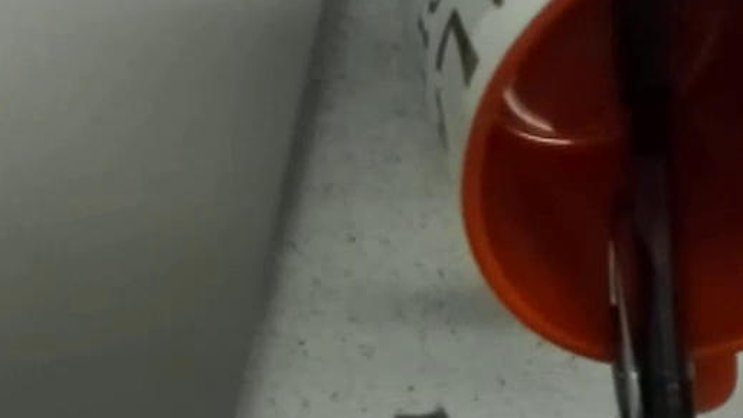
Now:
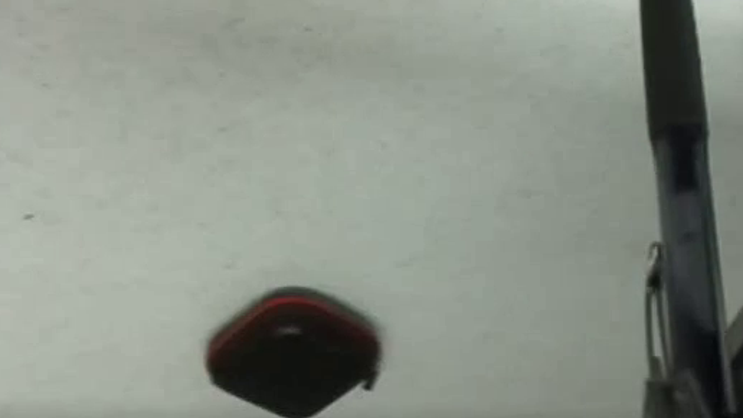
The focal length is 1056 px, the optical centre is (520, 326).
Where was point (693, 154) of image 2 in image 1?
moved
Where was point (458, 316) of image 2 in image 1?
out of view
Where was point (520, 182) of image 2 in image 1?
out of view
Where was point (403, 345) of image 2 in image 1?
out of view
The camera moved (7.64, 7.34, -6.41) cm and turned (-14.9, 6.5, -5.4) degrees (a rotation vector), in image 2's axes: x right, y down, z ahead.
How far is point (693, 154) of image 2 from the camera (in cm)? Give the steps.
In image 1: it moved, so can't triangulate
Depth ≈ 19.0 cm
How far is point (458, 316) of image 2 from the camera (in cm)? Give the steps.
In image 1: out of view, so can't triangulate
Depth ≈ 57.7 cm
